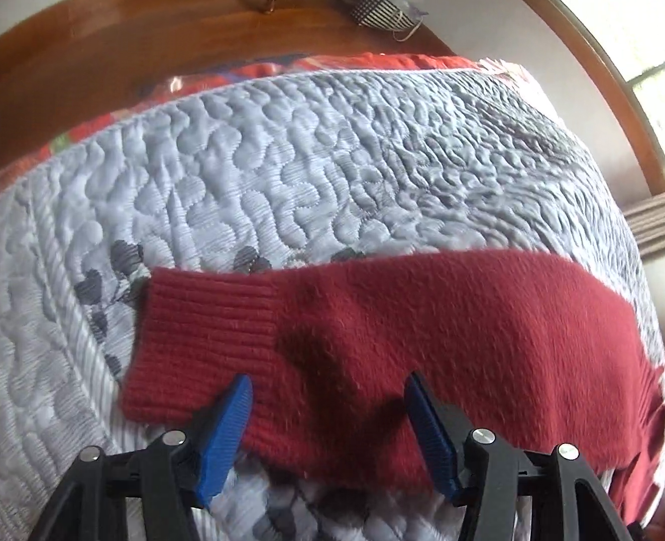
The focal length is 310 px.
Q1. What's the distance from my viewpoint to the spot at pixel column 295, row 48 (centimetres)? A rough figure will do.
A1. 115 centimetres

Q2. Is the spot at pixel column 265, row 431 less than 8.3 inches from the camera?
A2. yes

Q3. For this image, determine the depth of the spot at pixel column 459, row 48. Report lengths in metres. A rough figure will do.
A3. 1.43 metres

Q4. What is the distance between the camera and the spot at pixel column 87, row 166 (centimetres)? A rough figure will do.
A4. 14 centimetres

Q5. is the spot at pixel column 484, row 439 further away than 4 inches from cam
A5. no

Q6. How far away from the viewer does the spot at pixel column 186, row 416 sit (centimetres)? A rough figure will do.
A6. 10 centimetres

